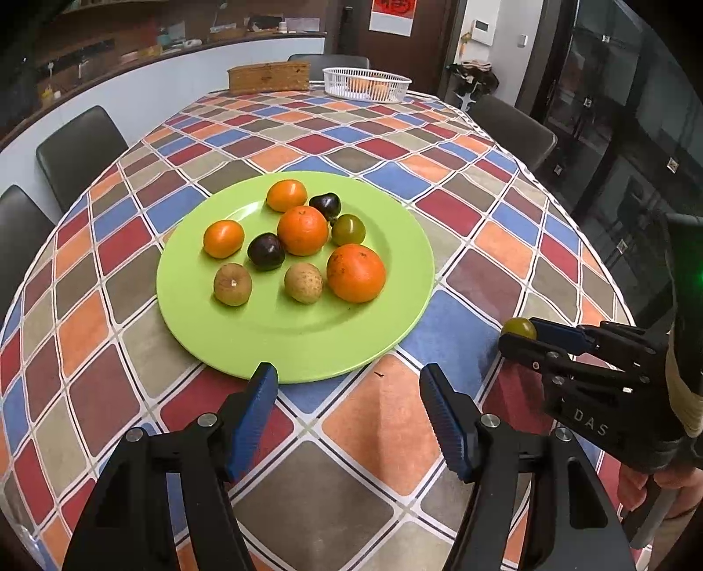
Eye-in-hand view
Tell me how far into the scene the point at <408, 226> sits, measured from the camera. Give it in inches. 9.0 inches
Tell me how far into the scene the point at <510, 308> sits, measured from the camera. Give it in inches. 8.3 inches
Tell me how far into the scene the point at <411, 117> sits, measured from the camera. Give it in inches. 20.8 inches
Tell me how far into the scene the point at <232, 164> sits, measured from the camera. Give it in inches. 12.2 inches
Tell me how far into the scene the point at <433, 233> sits, measured from the camera. Give it in inches. 10.1 inches
Tell me how far into the scene the point at <171, 464> sits, measured from the camera. Give it in inches. 2.4 inches
